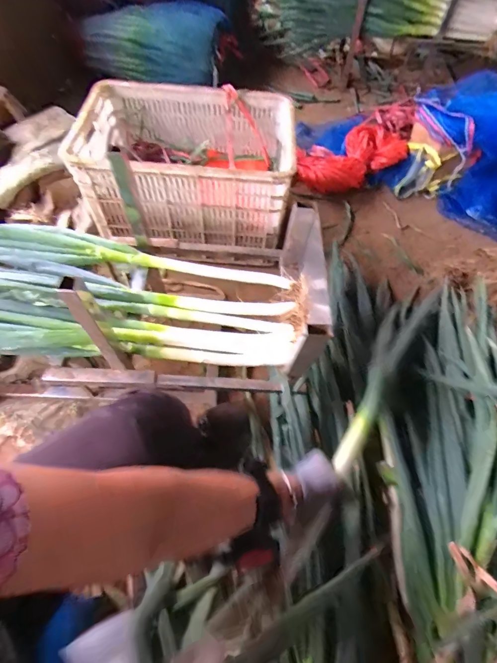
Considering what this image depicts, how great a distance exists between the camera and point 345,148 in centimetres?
120.7

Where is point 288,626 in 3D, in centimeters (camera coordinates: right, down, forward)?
(5.0, 37.1, 43.6)

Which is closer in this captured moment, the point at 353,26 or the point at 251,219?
the point at 251,219

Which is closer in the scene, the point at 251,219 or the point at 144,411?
the point at 144,411

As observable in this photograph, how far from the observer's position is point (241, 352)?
65.4 cm

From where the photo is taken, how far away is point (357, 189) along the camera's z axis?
1.121 m

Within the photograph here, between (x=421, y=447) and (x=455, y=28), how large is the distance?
1604 millimetres

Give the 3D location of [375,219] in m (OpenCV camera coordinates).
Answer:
(0.400, -0.353, 1.091)

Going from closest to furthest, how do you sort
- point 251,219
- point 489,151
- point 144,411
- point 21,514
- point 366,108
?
point 21,514 < point 144,411 < point 251,219 < point 489,151 < point 366,108

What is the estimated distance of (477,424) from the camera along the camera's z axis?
603 mm

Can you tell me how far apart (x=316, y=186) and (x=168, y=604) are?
1.136 m

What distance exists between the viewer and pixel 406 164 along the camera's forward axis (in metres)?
1.148

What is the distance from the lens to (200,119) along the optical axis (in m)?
0.955

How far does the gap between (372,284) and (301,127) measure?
74.7cm

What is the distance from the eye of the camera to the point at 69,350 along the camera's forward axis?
620mm

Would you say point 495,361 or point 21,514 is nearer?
point 21,514

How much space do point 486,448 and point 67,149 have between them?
105.2 cm

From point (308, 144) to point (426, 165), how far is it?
46.0 centimetres

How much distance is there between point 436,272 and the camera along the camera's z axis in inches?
37.83

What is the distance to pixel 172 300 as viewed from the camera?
0.691 metres

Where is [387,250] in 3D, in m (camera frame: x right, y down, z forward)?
(0.425, -0.248, 1.057)

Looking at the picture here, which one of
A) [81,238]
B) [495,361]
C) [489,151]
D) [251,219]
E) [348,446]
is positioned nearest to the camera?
[348,446]

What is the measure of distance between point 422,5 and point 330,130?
64.9cm
